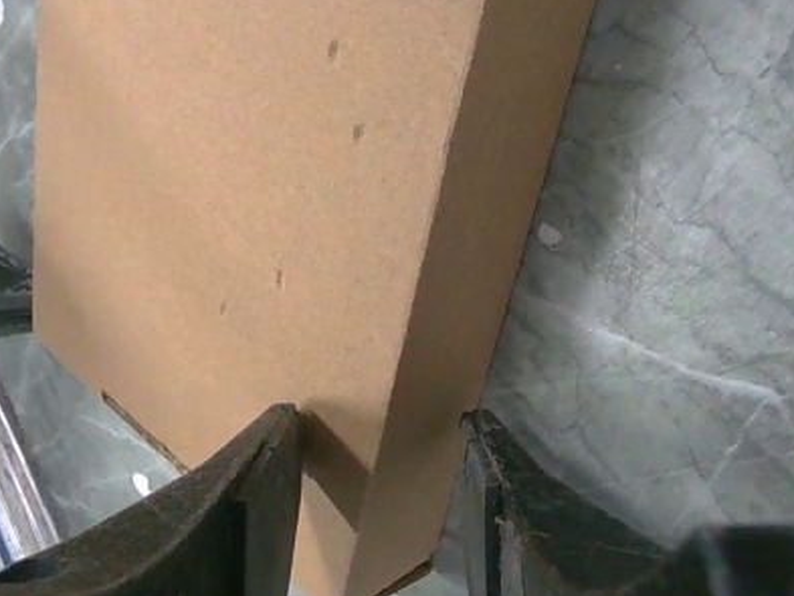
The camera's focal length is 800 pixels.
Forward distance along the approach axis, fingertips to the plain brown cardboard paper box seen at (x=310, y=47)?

Approx. 35 millimetres

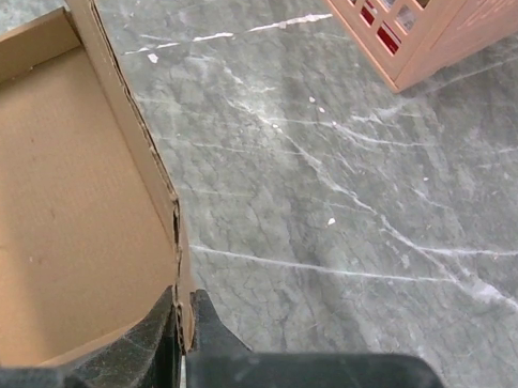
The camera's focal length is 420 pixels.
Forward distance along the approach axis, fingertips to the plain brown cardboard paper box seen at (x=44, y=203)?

Approx. 112 millimetres

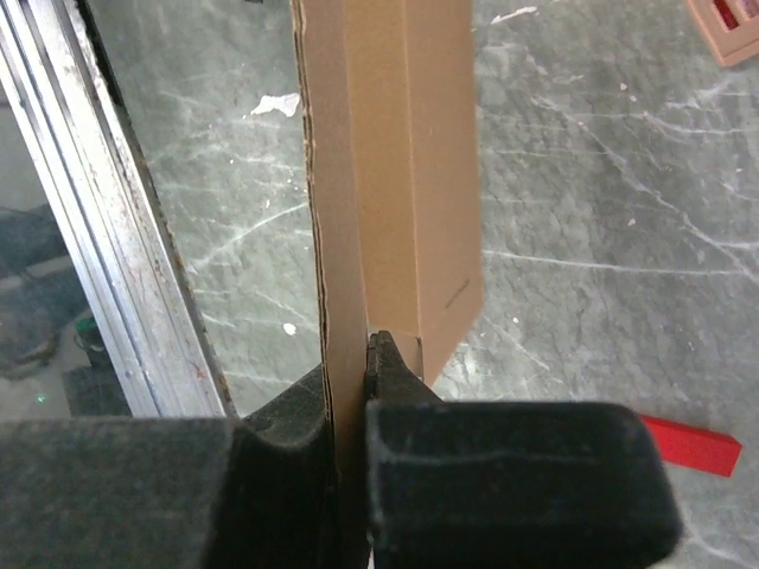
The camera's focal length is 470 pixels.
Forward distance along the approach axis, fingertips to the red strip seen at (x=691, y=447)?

Approx. 41 millimetres

